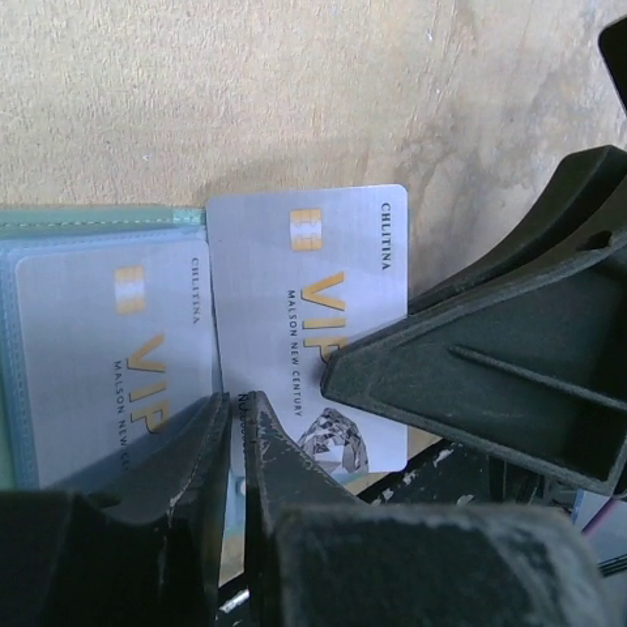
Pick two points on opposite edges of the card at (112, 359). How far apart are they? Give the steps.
Actual size: about 5.3 cm
Opposite edges: (3, 368), (213, 352)
Size in the image = sqrt((213 - 3)^2 + (368 - 352)^2) = 211 px
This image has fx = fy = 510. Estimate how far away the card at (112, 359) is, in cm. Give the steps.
Distance = focal length * actual size / size in the image = 510 * 5.3 / 211 = 12.8 cm
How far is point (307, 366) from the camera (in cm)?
14.5
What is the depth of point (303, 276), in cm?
13.8
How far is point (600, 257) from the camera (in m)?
0.129
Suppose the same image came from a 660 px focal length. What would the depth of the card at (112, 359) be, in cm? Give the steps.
Distance = focal length * actual size / size in the image = 660 * 5.3 / 211 = 16.6 cm
